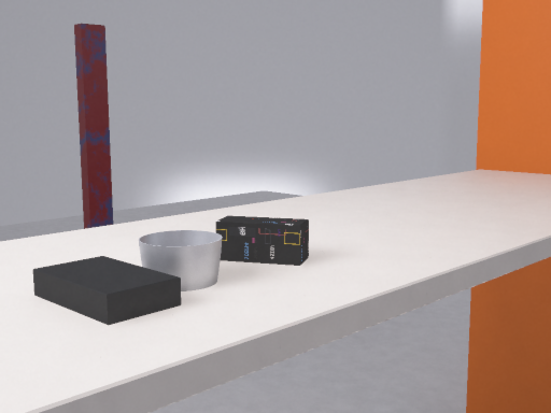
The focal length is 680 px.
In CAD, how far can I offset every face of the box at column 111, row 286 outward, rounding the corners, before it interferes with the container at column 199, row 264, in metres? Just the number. 0.012
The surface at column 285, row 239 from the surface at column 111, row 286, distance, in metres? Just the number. 0.233
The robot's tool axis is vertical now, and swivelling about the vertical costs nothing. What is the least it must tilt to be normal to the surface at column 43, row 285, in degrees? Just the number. 90
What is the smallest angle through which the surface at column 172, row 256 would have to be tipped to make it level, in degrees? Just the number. 84
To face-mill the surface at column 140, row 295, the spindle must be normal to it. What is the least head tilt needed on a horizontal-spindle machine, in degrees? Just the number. 0
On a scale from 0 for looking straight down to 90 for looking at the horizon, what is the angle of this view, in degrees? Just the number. 81
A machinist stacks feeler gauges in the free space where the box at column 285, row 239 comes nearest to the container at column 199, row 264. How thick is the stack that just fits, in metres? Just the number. 0.054
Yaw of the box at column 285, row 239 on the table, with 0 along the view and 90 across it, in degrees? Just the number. 74
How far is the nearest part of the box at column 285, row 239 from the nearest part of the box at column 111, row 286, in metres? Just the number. 0.135
